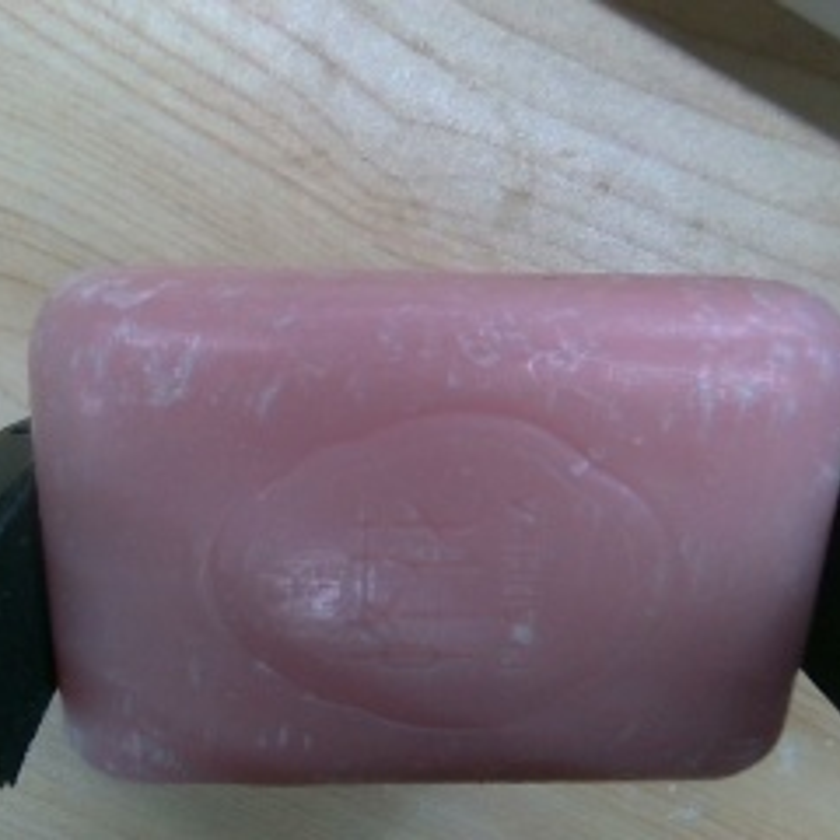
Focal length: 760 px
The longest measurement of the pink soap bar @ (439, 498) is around 3.0 inches.
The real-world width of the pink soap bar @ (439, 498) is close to 1.9 inches.
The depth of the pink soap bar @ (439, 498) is 2.7 inches.
